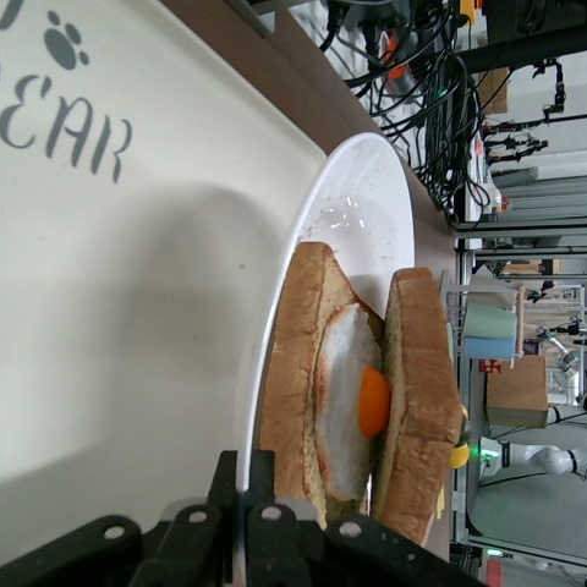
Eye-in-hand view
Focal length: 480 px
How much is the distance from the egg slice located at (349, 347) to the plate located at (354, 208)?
Around 8.8cm.
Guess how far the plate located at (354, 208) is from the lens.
Around 24.8cm.
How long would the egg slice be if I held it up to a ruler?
Around 7.7cm.
